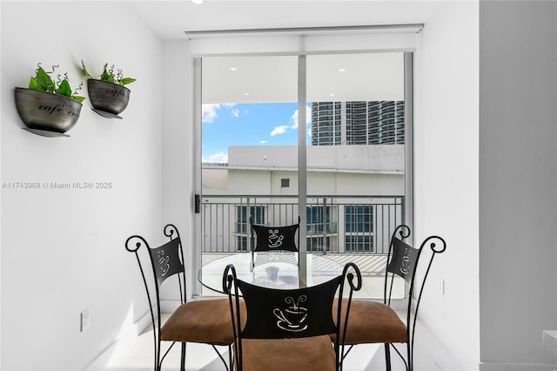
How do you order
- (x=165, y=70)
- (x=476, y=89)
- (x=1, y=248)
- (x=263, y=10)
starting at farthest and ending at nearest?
(x=165, y=70)
(x=263, y=10)
(x=476, y=89)
(x=1, y=248)

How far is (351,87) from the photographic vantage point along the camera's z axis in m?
3.05

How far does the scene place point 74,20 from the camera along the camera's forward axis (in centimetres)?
180

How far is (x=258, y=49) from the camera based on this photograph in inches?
114

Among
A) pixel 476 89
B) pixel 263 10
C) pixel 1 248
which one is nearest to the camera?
pixel 1 248

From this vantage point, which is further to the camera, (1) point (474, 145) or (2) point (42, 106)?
(1) point (474, 145)

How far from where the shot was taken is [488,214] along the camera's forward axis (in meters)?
1.90

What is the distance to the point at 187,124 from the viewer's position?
9.70ft

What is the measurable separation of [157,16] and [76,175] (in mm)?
1493

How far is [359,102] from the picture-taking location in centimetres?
306

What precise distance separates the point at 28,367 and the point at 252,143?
2.25 meters

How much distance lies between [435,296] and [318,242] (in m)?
1.08

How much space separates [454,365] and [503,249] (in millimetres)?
840

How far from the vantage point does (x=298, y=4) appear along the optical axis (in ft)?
7.89

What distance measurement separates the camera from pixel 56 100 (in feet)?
4.64

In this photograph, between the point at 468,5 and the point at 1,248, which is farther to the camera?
the point at 468,5

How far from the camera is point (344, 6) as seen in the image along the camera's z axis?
2.42 m

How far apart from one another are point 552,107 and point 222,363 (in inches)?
102

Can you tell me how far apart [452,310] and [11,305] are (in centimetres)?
258

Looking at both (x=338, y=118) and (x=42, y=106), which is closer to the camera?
(x=42, y=106)

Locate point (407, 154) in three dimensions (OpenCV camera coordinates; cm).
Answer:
(123, -29, 302)

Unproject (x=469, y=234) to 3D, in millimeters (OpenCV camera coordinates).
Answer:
(1214, 313, 2025)

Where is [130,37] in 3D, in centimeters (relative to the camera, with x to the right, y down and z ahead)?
(-111, -111, 239)
